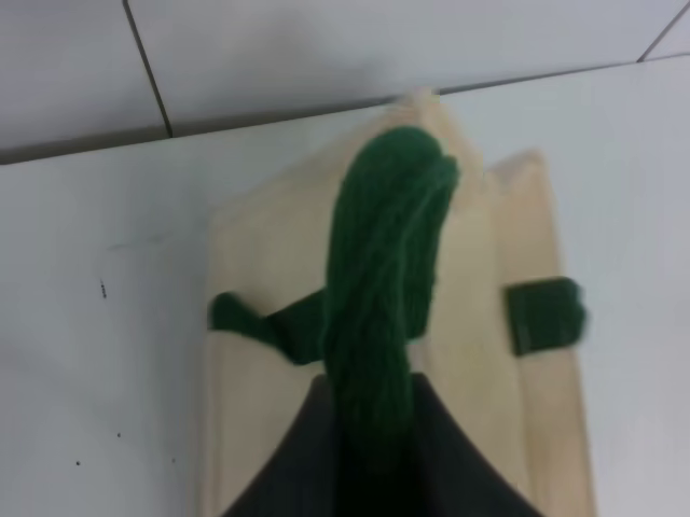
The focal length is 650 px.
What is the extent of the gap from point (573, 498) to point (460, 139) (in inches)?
11.01

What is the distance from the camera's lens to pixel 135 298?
0.479 m

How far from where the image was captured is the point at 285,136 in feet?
1.714

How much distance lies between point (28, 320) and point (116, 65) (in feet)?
0.622

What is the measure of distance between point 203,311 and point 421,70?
25.4cm

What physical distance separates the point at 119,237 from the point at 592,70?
0.414 metres

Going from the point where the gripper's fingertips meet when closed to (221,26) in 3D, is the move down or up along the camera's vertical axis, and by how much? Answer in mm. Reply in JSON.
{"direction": "up", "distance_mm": 182}

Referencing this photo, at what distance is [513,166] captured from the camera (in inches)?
20.68

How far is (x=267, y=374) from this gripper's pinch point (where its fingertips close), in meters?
0.347

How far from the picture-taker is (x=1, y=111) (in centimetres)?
46.8

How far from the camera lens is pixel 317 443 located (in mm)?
94

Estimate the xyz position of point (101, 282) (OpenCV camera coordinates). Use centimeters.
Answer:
(-18.1, 1.5, 48.0)

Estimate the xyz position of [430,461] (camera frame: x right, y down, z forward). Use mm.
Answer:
(11, 27, 90)

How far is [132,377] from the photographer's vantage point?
46.6 cm

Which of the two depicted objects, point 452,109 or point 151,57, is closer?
point 151,57

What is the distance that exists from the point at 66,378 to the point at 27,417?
3.5 cm

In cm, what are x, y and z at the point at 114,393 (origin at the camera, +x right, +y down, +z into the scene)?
(-16.6, 9.2, 46.2)

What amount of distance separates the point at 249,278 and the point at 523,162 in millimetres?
237

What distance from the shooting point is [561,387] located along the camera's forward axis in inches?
18.95

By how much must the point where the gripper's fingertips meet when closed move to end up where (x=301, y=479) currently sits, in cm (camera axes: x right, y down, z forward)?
(-1.0, -0.2, -3.8)

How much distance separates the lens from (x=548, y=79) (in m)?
0.559

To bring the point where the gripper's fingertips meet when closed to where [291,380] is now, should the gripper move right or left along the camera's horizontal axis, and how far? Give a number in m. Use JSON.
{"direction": "left", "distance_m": 0.045}

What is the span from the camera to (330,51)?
47.4 cm
